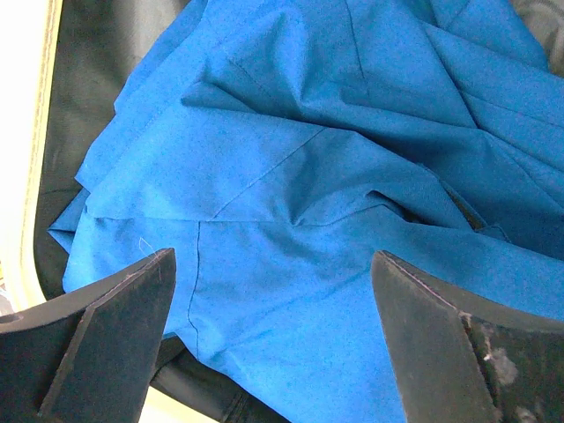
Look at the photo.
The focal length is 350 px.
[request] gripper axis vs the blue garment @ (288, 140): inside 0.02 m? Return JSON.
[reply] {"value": true}
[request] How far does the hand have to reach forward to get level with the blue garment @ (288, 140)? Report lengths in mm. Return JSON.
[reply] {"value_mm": 74}
